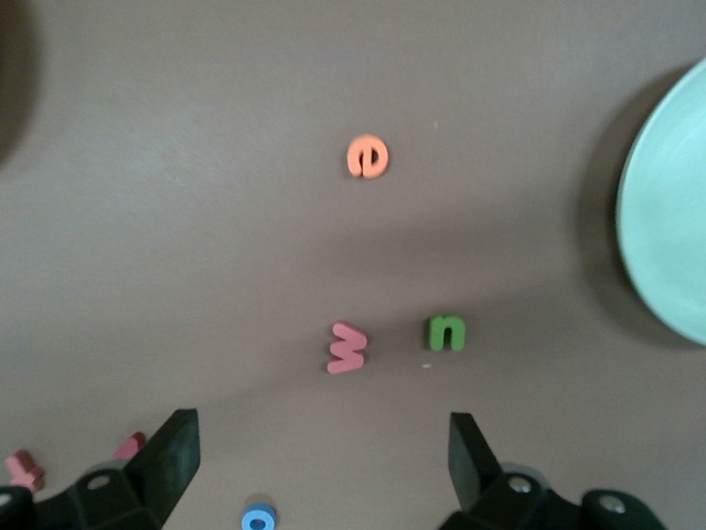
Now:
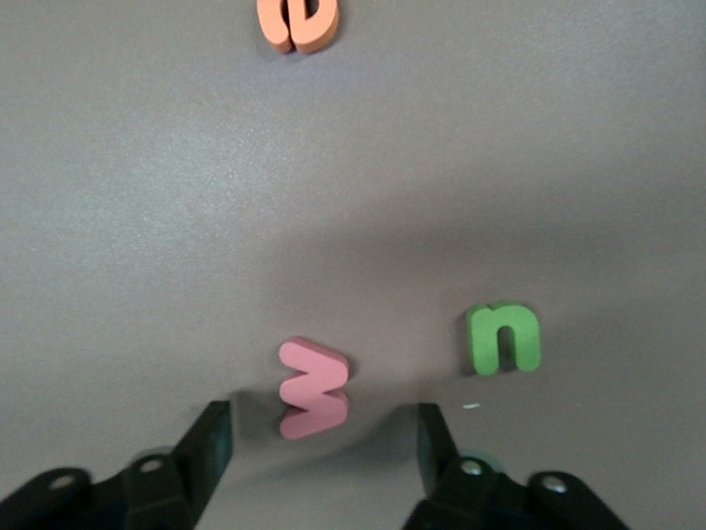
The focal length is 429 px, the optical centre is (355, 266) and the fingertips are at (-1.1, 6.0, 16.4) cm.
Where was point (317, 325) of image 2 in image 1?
[352, 313]
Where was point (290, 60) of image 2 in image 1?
[359, 181]
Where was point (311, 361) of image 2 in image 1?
[348, 334]
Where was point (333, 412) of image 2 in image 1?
[357, 361]
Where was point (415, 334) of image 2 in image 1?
[402, 325]
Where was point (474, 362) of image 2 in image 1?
[431, 344]
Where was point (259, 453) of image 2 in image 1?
[313, 379]
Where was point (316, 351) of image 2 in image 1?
[351, 329]
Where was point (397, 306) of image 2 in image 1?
[395, 310]
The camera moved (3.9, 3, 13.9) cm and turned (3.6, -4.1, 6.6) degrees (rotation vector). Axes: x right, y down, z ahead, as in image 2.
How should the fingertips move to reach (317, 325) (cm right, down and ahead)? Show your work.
In image 1: (352, 313)
Lens distortion: small
Corrected for the turn = (352, 313) rotated by (-3.6, 4.1, -6.6) degrees = (390, 339)
Disparity in x = 390 - 317 = 73 px
Pixels from centre = 390 - 355 = 35 px
Depth = (focal length × move right - pixels from centre × move ahead) / disparity = (429 × 3.9 - 35 × 13.9) / 73 = (1673.1 - 486.5) / 73 = 1186.6 / 73 = 16.3 cm
Right of the camera = (x - centre x) × depth / focal length = (317 - 355) × 16.3 / 429 = -1.4 cm
Down from the camera = (y - centre y) × depth / focal length = (325 - 266) × 16.3 / 429 = 2.2 cm
Offset = (right, down, depth) - fingertips = (-1.4, 2.2, 16.3) - (-1.1, 6.0, 16.4) = (-0.3, -3.8, -0.1) cm
Between the fingers? no
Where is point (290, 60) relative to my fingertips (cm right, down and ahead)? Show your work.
In image 1: (359, 181)
Lens distortion: small
Corrected for the turn = (359, 181) rotated by (-3.6, 4.1, -6.6) degrees = (381, 207)
Disparity in y = 207 - 60 = 147 px
Pixels from centre = 207 - 266 = -59 px
Depth = (focal length × move down - pixels from centre × move ahead) / disparity = (429 × 3 - (-59) × 13.9) / 147 = (1287 - (-820.1)) / 147 = 2107.1 / 147 = 14.3 cm
Right of the camera = (x - centre x) × depth / focal length = (290 - 355) × 14.3 / 429 = -2.2 cm
Down from the camera = (y - centre y) × depth / focal length = (60 - 266) × 14.3 / 429 = -6.9 cm
Offset = (right, down, depth) - fingertips = (-2.2, -6.9, 14.3) - (-1.1, 6.0, 16.4) = (-1.1, -12.9, -2.1) cm
Between the fingers? no
